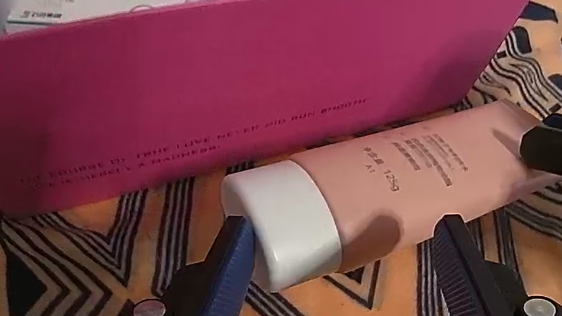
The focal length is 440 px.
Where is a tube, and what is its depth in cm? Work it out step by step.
Pixel: (402, 174)
Edge pixels: (373, 134), (409, 246)
Size in the image = sqrt((409 - 373)**2 + (246 - 134)**2) = 118 px
True size ~ 4.2 cm
Depth = focal length * true size / size in the image = 440 * 4.2 / 118 = 15.7 cm
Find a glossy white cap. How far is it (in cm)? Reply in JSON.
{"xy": [289, 228], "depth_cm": 12.2}
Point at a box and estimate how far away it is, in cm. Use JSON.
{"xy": [229, 81], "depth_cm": 16.8}
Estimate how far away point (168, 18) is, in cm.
13.1
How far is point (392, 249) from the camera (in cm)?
14.2
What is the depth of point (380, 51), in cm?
20.3
